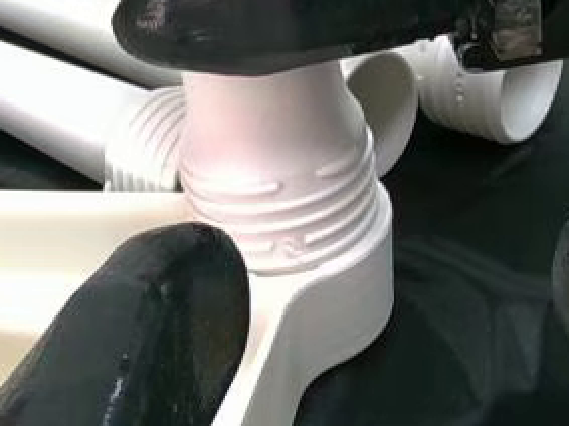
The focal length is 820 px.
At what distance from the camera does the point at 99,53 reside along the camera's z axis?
34.6cm

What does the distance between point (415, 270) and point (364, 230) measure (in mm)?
48

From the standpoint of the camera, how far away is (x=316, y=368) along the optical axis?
210 millimetres

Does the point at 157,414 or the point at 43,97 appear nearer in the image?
the point at 157,414

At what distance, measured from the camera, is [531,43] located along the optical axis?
6.44 inches

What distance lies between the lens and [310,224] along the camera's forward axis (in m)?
0.193

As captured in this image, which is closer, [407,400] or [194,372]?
[194,372]

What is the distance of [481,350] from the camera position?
8.91 inches

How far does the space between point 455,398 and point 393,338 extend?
0.92 inches

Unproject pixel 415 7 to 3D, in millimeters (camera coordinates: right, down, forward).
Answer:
(24, -37, 148)

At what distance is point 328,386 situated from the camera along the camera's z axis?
21.6cm

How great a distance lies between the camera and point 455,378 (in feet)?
0.727

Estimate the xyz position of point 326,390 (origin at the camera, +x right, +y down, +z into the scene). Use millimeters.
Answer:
(12, 46, 215)

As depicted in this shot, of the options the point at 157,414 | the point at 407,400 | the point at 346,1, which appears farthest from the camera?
the point at 407,400

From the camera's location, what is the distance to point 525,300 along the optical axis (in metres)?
0.235

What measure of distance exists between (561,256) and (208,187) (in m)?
0.109

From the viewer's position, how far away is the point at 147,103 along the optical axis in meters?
0.248

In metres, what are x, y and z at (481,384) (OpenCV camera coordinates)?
(0.053, 0.046, 0.221)

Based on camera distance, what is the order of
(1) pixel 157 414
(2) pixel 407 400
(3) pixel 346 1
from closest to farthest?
1. (1) pixel 157 414
2. (3) pixel 346 1
3. (2) pixel 407 400

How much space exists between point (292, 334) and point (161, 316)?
4.81 inches

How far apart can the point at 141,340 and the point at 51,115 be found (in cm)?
21.6

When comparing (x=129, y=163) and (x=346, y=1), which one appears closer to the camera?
(x=346, y=1)

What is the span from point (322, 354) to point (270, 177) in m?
0.049
